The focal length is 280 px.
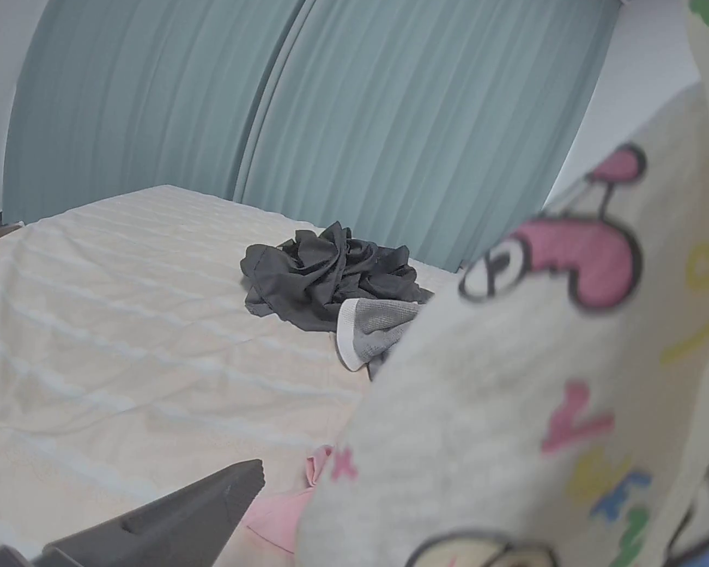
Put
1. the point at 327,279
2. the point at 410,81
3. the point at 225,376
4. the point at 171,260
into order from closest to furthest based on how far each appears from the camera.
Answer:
1. the point at 225,376
2. the point at 327,279
3. the point at 171,260
4. the point at 410,81

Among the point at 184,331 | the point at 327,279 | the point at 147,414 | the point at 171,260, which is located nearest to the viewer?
the point at 147,414

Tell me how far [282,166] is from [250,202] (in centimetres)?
23.6

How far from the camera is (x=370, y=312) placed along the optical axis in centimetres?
37.9

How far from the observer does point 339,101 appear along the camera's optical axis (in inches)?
49.43

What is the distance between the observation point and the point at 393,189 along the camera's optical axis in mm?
1461

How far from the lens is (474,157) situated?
144.5cm

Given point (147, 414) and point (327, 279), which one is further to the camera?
point (327, 279)

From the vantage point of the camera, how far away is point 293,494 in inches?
6.75

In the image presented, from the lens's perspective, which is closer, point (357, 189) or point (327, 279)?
point (327, 279)

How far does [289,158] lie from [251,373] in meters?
1.268

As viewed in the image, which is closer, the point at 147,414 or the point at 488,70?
the point at 147,414

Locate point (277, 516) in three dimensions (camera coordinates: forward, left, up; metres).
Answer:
(0.154, 0.059, -0.158)

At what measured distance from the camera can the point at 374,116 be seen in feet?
4.278

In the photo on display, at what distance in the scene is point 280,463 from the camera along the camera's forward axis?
8.01 inches

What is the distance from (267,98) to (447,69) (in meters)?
0.898

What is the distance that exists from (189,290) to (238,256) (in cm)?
20.4

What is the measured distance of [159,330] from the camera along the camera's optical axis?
31.0 cm

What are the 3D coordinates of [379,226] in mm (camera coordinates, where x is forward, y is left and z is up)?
(1526, -131, 312)

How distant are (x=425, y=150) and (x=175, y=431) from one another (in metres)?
1.546

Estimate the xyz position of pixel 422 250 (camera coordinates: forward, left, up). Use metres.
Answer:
(1.625, -0.391, 0.201)

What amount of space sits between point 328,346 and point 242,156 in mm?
1233

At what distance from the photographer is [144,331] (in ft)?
0.973
